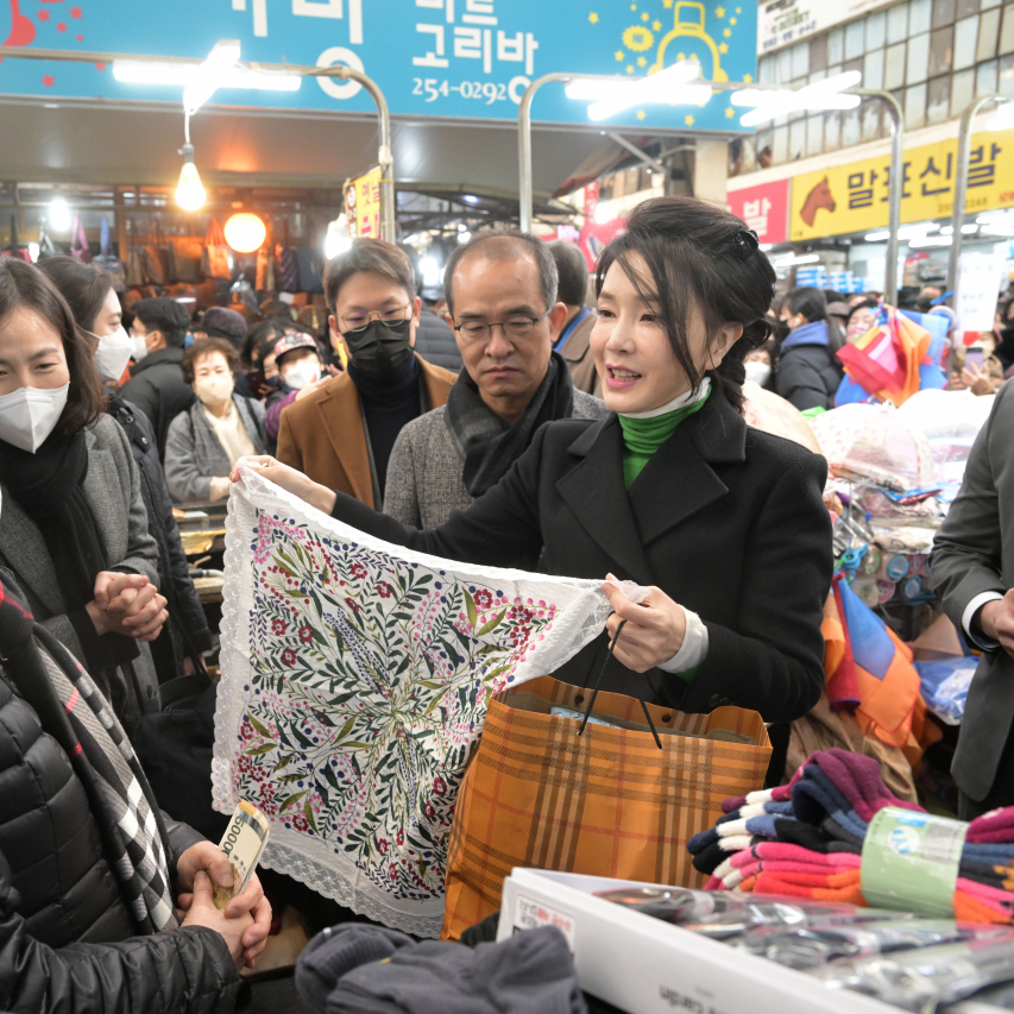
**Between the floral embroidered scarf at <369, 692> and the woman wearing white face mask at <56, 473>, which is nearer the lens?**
the floral embroidered scarf

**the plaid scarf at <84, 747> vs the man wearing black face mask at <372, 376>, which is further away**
the man wearing black face mask

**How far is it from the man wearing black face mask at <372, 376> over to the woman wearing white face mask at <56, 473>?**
around 579 millimeters

